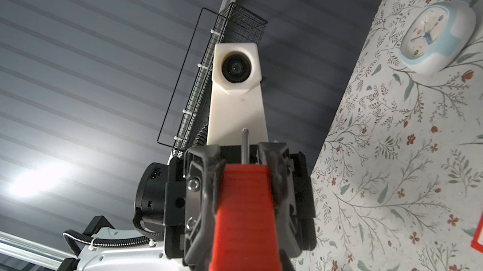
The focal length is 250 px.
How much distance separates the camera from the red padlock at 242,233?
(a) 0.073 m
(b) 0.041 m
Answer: (a) 0.073 m
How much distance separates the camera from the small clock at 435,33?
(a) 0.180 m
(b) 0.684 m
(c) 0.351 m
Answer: (c) 0.351 m
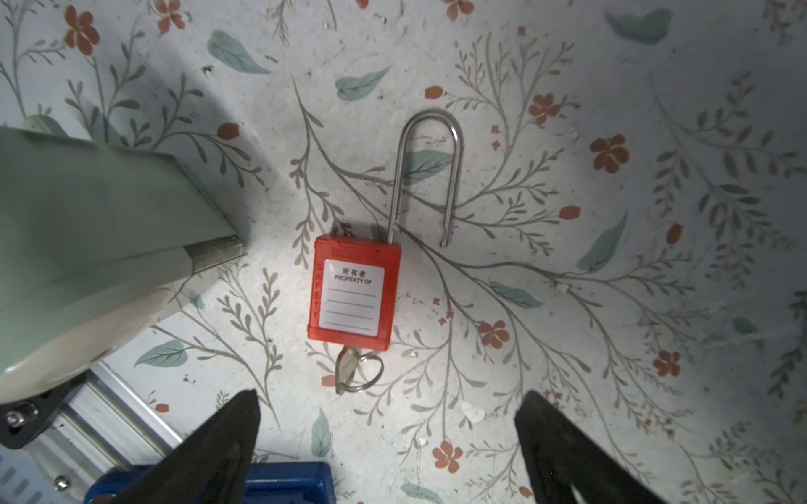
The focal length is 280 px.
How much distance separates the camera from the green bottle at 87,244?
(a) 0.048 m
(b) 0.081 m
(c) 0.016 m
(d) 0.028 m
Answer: (b) 0.081 m
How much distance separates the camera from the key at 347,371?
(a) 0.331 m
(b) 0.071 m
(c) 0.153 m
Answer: (c) 0.153 m
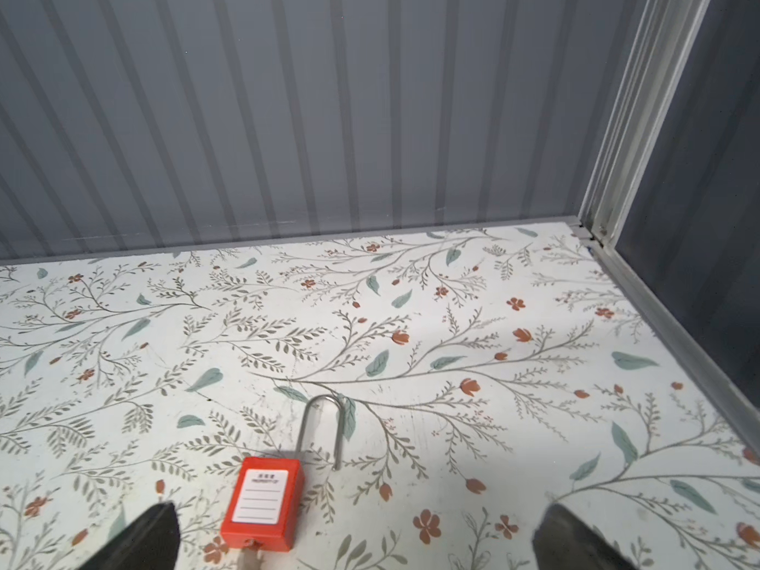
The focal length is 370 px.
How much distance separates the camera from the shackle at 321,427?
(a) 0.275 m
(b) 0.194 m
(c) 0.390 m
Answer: (a) 0.275 m
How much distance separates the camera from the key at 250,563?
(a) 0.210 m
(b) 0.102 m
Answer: (a) 0.210 m
